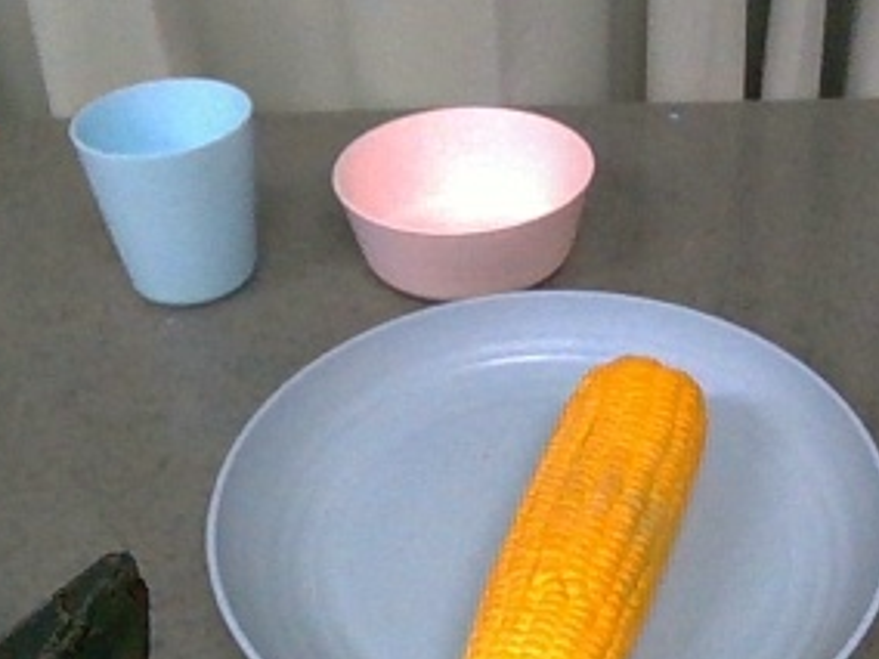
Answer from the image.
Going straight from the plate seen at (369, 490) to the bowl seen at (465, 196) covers twenty centimetres.
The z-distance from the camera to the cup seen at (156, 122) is fifty-five centimetres.
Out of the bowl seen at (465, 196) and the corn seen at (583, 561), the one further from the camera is the bowl.
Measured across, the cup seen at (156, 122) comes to six centimetres.
